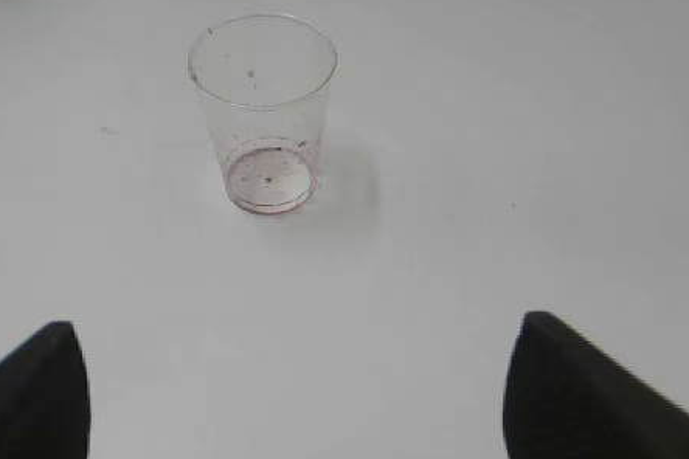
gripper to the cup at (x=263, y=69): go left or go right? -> left
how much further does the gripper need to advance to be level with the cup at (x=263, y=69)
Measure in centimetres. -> 31.6 centimetres
